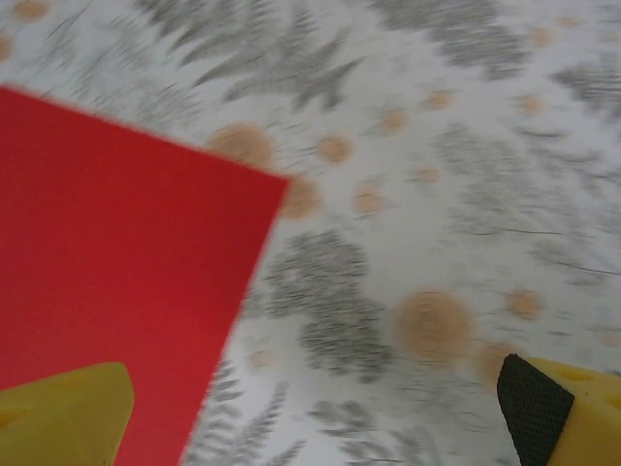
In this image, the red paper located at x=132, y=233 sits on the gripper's left.
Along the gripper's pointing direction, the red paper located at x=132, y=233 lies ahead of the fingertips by 5 inches.
